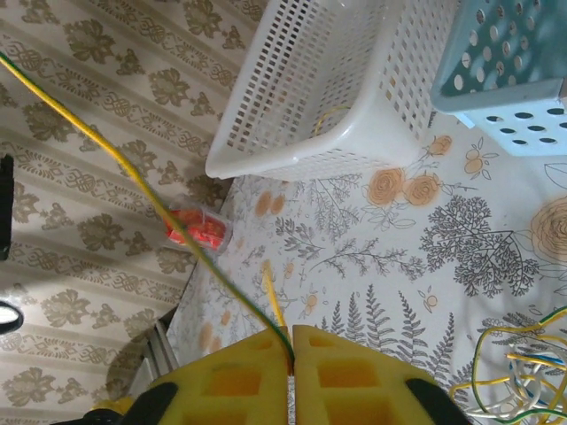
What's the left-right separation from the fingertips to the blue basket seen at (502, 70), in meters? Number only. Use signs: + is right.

+0.138

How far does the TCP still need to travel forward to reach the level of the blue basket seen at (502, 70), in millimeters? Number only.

165

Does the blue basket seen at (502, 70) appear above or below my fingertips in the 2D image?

above

